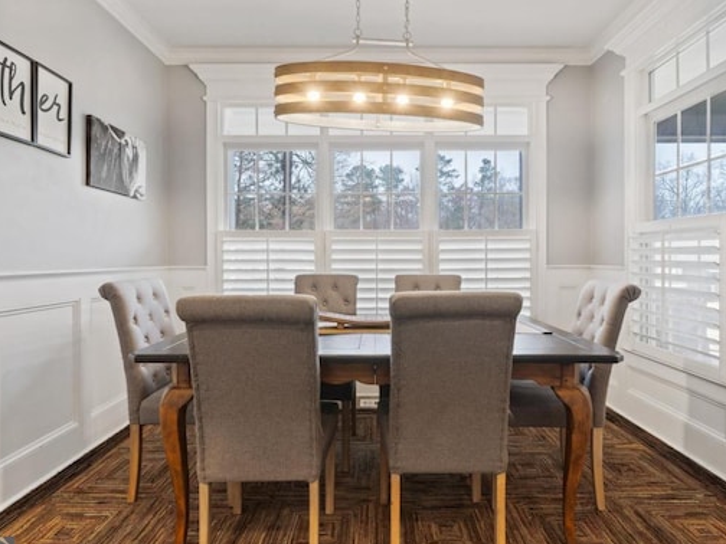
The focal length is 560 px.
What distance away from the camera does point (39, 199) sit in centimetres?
279

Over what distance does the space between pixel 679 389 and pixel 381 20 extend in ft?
9.77

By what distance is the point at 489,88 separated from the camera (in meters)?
4.32

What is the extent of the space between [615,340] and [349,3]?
257 centimetres

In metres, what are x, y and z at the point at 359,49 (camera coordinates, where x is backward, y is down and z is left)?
(-4.23, -1.70, 0.03)

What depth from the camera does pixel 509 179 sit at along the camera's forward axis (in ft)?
14.7

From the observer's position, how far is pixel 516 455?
3.13 m

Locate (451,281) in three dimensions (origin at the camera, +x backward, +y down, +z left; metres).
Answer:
(-3.51, 0.06, -0.56)

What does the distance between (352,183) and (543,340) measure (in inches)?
99.8

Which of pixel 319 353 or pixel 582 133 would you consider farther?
pixel 582 133

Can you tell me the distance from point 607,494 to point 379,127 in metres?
2.09

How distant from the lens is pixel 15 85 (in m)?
2.55

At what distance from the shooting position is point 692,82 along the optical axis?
3.04 metres

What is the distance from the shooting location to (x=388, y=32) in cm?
397

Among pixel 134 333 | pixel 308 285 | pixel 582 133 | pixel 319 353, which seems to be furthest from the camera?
pixel 582 133

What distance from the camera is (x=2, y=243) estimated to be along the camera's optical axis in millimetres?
2503

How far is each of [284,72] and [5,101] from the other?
1223 mm

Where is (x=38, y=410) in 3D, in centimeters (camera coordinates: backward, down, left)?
(-279, 67, 158)

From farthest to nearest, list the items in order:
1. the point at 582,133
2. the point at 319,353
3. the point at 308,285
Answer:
1. the point at 582,133
2. the point at 308,285
3. the point at 319,353

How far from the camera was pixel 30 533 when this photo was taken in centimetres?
233

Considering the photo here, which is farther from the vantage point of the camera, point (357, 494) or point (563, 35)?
point (563, 35)

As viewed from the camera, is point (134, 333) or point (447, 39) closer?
point (134, 333)

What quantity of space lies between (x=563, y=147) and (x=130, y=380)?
3542 millimetres
